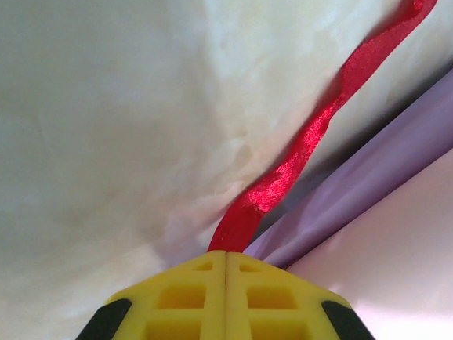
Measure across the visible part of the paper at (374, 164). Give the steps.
Physical size ~ 2.0 cm
Endpoints: (361, 149), (395, 188)
Apparent size = sqrt((395 - 361)**2 + (188 - 149)**2) = 52 px
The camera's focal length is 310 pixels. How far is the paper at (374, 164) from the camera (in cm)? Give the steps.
Distance from the camera = focal length * physical size / apparent size = 310 * 2.0 / 52 = 11.9 cm
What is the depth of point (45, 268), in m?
0.08
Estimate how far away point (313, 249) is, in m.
0.13
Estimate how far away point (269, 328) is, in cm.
6.0
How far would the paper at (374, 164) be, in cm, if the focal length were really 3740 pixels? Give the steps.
Distance from the camera = focal length * physical size / apparent size = 3740 * 2.0 / 52 = 143.8 cm
